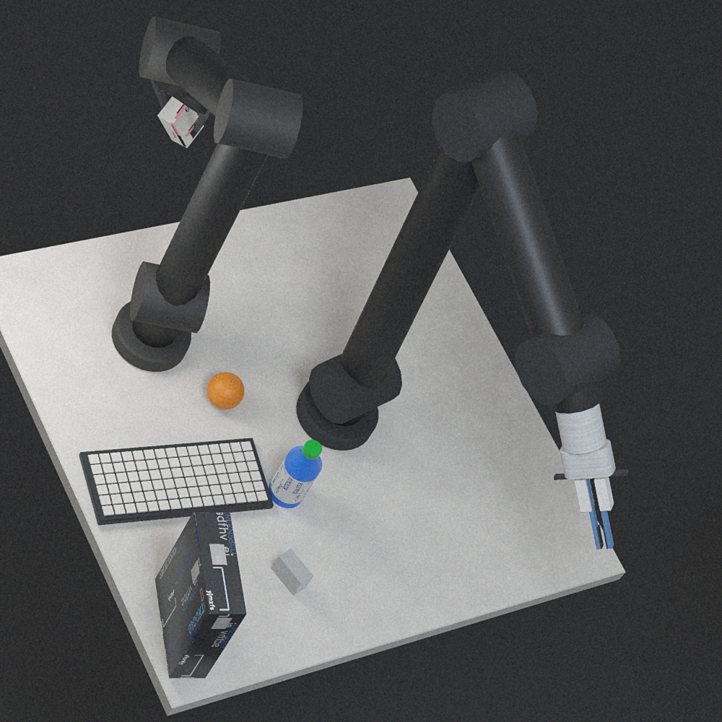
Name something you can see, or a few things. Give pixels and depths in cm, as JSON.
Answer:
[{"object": "box", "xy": [179, 122], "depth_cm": 435.3}]

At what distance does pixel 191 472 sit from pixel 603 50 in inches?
99.77

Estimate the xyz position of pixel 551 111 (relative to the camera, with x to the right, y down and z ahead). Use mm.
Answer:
(459, -600, 6129)

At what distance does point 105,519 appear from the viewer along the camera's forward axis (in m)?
4.026

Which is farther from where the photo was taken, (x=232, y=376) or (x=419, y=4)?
(x=419, y=4)

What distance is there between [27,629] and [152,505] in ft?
2.966

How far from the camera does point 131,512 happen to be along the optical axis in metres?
4.047

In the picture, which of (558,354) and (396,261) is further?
(396,261)

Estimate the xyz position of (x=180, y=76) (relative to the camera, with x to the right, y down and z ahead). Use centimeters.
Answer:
(-28.3, -44.5, 398.8)

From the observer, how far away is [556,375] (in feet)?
12.137

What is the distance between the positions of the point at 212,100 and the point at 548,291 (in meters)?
0.597

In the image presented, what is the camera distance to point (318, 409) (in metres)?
4.234

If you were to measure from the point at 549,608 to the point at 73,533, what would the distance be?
1.020 meters

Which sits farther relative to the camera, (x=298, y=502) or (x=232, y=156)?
(x=298, y=502)

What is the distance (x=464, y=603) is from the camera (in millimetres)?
4189

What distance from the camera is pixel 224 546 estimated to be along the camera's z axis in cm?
383.2

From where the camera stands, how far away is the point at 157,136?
566.1 centimetres

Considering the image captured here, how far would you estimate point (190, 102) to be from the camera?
13.840 ft
